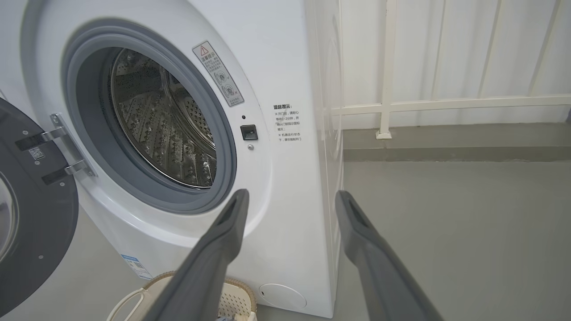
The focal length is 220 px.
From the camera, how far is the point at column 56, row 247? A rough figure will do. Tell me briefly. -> That's 41cm.
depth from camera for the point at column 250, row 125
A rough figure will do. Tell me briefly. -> Roughly 29cm from the viewpoint.
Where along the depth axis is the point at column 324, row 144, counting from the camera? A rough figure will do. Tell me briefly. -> Approximately 28cm.
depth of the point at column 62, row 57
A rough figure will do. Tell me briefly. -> Its depth is about 32cm.
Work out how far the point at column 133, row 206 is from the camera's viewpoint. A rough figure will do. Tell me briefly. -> About 47cm.
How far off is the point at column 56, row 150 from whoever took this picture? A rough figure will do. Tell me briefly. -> The depth is 40cm.
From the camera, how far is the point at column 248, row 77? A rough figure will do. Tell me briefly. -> Approximately 24cm.
